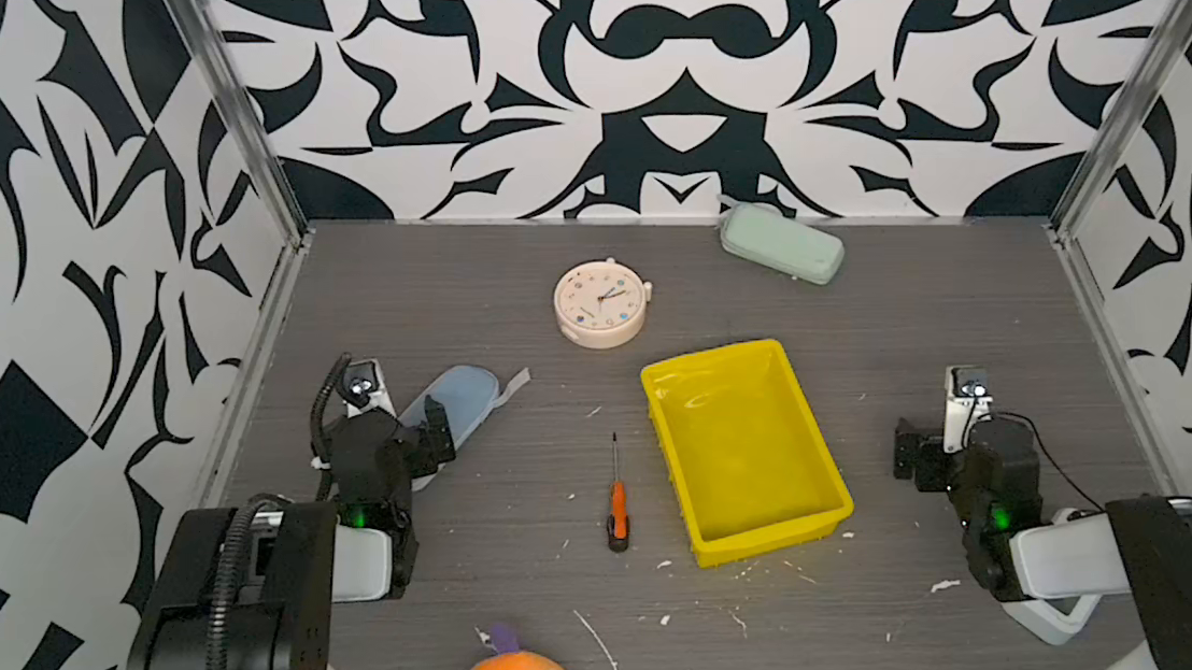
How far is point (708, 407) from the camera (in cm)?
103.5
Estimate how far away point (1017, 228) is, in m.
1.250
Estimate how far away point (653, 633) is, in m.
0.862
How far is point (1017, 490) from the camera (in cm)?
74.0
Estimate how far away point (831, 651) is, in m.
0.847
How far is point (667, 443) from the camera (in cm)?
92.0
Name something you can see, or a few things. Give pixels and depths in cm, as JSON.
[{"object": "blue glasses case", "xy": [468, 394], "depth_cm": 101.8}, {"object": "green glasses case", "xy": [758, 234], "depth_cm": 119.3}, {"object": "yellow plastic bin", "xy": [753, 469], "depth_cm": 98.7}]
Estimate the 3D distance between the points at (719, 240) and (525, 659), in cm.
64.7
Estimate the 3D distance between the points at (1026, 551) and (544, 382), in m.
0.592
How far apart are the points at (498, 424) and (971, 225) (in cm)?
77.9
